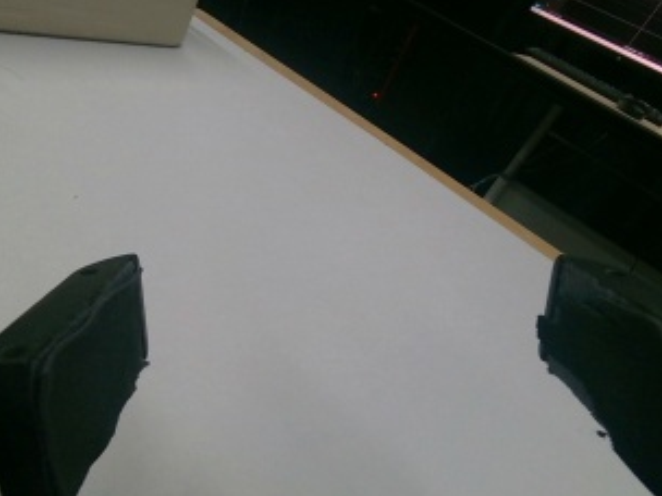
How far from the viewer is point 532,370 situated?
0.897ft

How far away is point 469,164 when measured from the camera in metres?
1.784

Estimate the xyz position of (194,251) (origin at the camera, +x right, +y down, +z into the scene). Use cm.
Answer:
(-6.6, 0.2, 22.6)

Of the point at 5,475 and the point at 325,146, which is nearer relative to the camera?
the point at 5,475

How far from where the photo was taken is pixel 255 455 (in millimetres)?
159

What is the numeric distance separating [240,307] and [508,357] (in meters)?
0.157

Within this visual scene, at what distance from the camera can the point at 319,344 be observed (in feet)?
0.700

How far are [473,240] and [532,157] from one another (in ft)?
4.663

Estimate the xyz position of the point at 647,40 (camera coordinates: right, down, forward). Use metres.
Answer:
(0.887, -0.585, 1.379)

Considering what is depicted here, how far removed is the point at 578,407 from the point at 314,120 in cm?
31.1

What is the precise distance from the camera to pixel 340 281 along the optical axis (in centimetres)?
25.9

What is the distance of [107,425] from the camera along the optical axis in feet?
0.246

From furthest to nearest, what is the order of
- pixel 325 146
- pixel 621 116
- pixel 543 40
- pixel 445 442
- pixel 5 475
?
pixel 543 40 > pixel 621 116 > pixel 325 146 > pixel 445 442 > pixel 5 475

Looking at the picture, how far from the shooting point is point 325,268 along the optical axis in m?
0.262

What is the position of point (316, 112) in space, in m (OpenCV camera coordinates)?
(-0.015, -0.133, 0.462)

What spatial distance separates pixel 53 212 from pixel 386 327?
0.168 metres

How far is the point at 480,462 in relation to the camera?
20.1 cm

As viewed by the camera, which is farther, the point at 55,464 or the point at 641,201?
the point at 641,201

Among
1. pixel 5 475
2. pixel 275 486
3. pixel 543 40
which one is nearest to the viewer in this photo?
pixel 5 475

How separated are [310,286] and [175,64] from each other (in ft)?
0.898

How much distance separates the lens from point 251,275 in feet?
0.757

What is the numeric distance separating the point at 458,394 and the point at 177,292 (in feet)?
0.458
